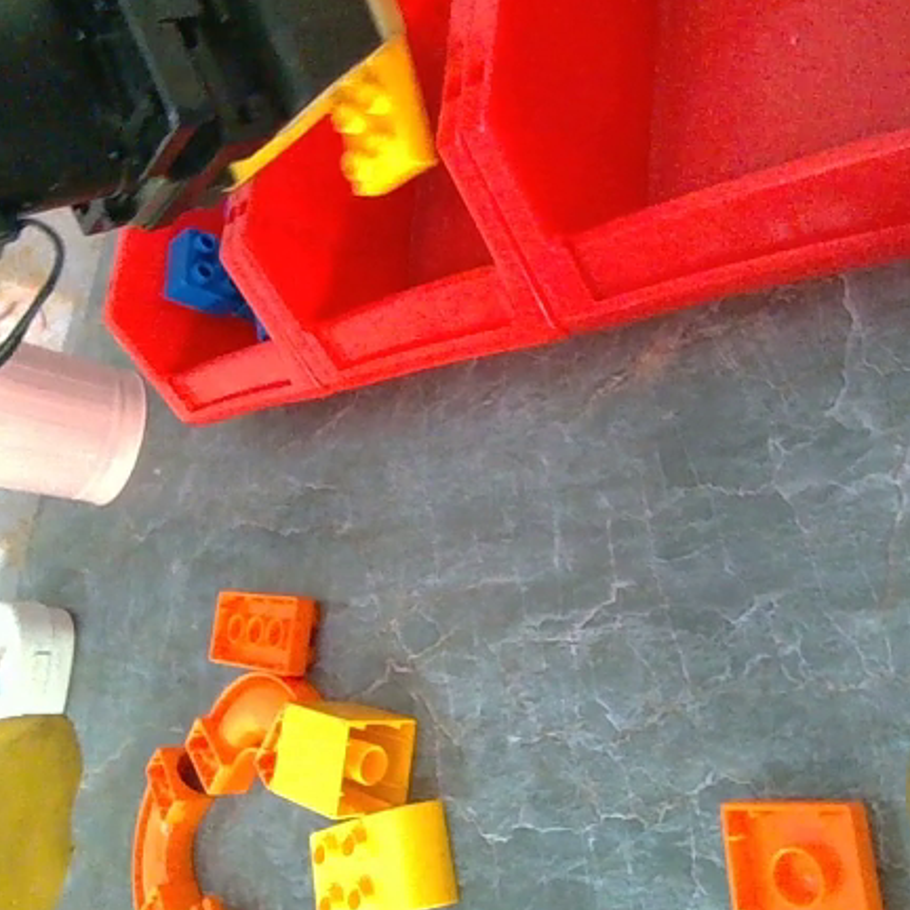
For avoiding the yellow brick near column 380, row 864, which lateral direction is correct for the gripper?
Right.
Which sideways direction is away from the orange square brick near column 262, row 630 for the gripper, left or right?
Right.
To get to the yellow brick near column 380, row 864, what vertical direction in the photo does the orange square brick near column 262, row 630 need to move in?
Down.
